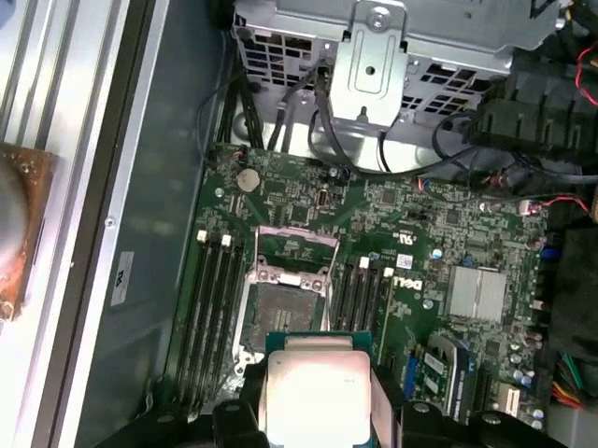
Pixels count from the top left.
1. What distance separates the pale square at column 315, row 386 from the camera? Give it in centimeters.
I'd estimate 14.8 cm.
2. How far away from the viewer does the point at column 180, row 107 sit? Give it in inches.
It's roughly 9.7 in from the lens.
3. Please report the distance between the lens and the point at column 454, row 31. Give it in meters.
Close to 0.250 m.
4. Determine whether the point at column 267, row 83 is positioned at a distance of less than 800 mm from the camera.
yes
